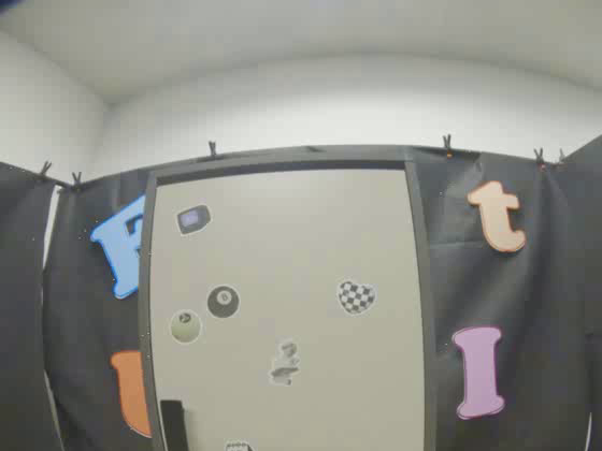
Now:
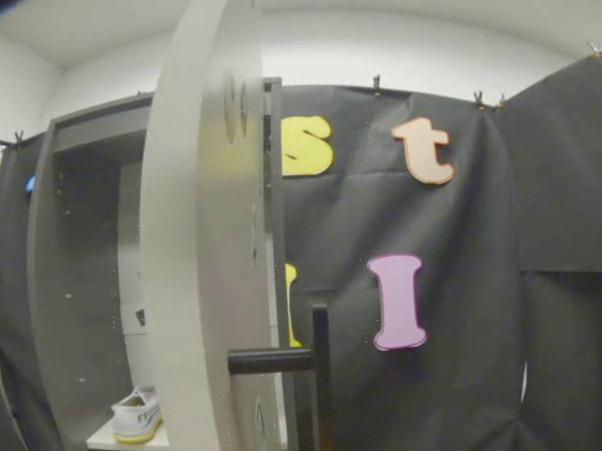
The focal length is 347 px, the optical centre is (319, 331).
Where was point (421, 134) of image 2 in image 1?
[494, 199]
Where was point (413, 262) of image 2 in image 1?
[493, 333]
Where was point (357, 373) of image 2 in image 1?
[442, 437]
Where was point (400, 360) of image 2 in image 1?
[480, 426]
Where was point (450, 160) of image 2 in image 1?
[522, 226]
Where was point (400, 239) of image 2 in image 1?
[480, 311]
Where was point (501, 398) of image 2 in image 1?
out of view
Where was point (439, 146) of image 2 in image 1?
[511, 211]
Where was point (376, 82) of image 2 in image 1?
[447, 142]
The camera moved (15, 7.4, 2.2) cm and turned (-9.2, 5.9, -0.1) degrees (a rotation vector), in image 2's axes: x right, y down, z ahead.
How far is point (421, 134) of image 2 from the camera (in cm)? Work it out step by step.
Same point in image 1: (494, 199)
Lens distortion: too large to triangulate
Depth ≈ 88.7 cm
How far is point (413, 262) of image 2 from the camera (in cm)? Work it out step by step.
Same point in image 1: (493, 333)
Lens distortion: too large to triangulate
Depth ≈ 96.3 cm
